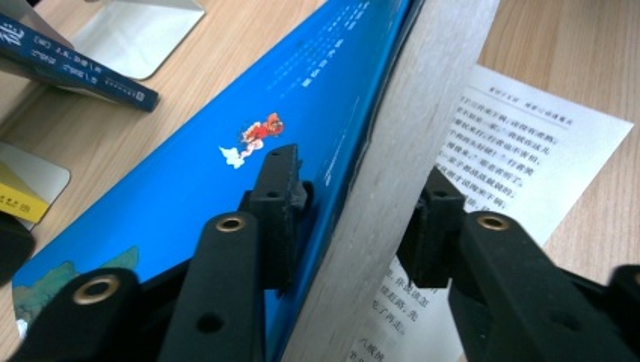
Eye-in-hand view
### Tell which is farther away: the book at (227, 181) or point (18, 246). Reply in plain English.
Ranking the book at (227, 181) and point (18, 246) by depth, the farther comes out as point (18, 246).

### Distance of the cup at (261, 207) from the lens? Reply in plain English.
The camera can't see the cup from here.

